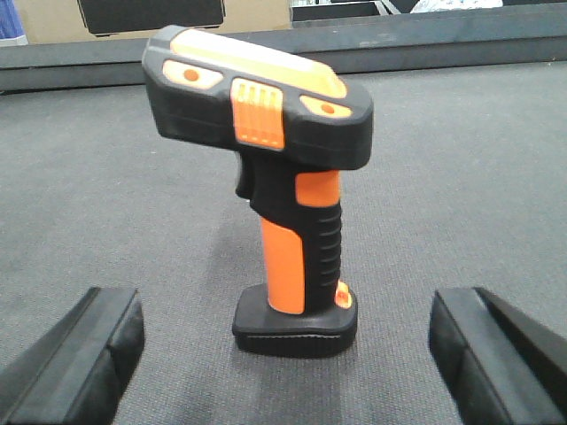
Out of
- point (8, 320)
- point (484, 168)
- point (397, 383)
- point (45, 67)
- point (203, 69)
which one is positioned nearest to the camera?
point (203, 69)

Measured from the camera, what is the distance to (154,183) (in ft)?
1.532

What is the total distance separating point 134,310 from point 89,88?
2.557 ft

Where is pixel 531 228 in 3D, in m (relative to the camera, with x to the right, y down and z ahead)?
(0.195, 0.025, 0.356)

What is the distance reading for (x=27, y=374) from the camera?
7.7cm

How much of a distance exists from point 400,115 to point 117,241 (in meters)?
0.383

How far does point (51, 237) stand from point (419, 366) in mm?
322

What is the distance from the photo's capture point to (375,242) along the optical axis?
35.6 centimetres

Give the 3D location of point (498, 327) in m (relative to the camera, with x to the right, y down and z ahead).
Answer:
(0.043, 0.026, 0.090)

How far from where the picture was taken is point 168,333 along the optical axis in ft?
0.949

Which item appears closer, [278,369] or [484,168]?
[278,369]

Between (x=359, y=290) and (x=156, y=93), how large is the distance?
0.659 feet

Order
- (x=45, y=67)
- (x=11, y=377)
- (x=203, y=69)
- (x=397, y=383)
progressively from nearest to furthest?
(x=11, y=377), (x=203, y=69), (x=397, y=383), (x=45, y=67)

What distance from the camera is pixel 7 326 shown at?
1.000 ft

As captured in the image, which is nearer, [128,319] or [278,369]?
[128,319]

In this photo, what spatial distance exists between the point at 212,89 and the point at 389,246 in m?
0.223

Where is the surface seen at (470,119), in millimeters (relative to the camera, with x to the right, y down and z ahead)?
(228, -97, 548)

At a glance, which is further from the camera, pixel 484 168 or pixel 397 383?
pixel 484 168

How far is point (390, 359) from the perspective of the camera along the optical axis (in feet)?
0.854

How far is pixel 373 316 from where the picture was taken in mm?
289

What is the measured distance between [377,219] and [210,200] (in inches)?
6.33

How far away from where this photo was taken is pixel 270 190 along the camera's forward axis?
8.52 inches

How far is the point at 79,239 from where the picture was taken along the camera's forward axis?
1.275 feet
